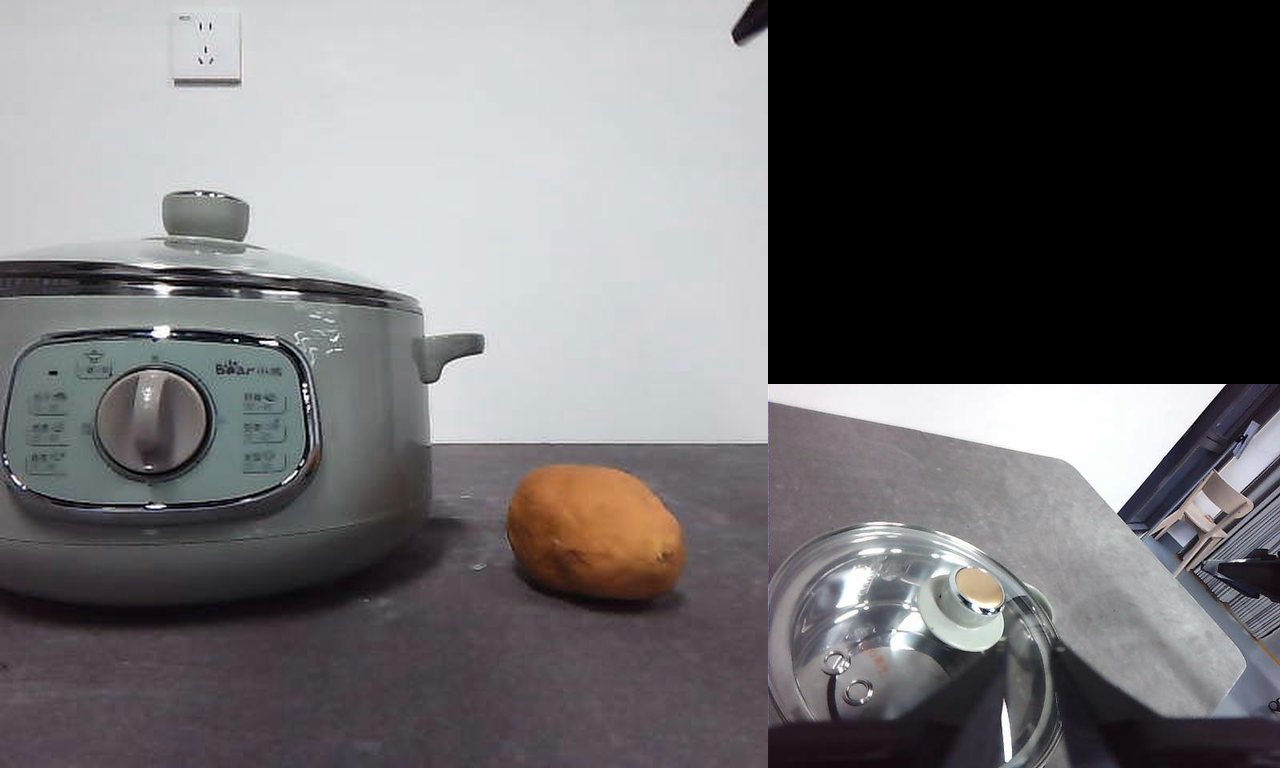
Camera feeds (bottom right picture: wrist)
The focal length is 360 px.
Q1. In which direction and by how much should the end effector translate sideways to align with the lid at pixel (889, 625)?
[A] 0.123 m left [B] 0.123 m right
A1. [A] 0.123 m left

Q2. How far forward must the end effector still travel before its fingertips draw even with the lid at pixel (889, 625)?
[A] 0.169 m [B] 0.085 m
A2. [A] 0.169 m

